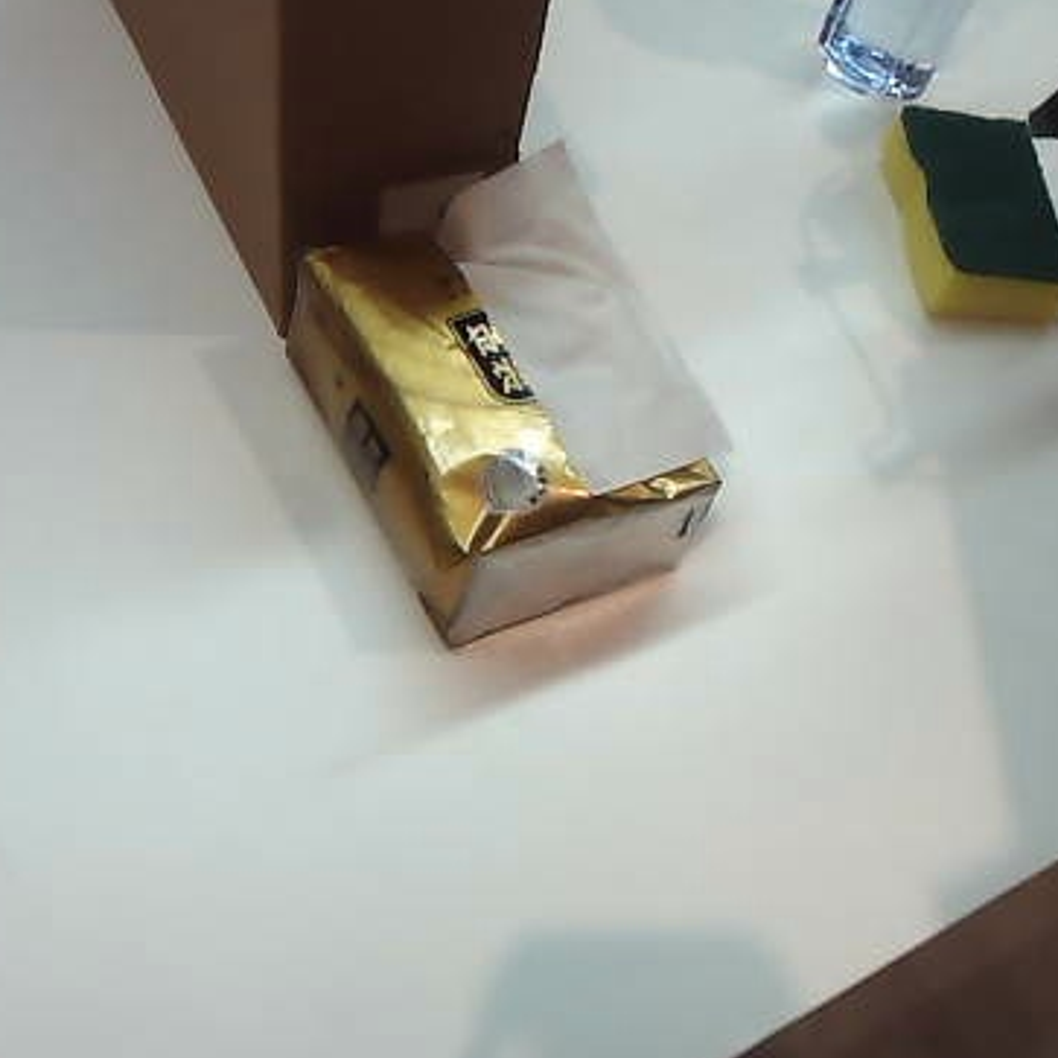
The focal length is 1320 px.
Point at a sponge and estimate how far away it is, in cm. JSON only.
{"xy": [992, 252], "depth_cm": 59.6}
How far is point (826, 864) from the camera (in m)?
0.462
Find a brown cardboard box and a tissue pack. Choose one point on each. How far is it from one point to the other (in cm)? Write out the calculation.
Brown cardboard box: pixel (330, 71), depth ≈ 40.9 cm
Tissue pack: pixel (499, 523), depth ≈ 42.3 cm
Offset across the image ≈ 14.6 cm
Depth offset = 42.3 - 40.9 = 1.4 cm
Total distance = sqrt(offset across the image^2 + depth offset^2) = sqrt(14.6^2 + 1.4^2) = 14.7 cm
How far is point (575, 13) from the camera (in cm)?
64.0
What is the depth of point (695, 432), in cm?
47.2
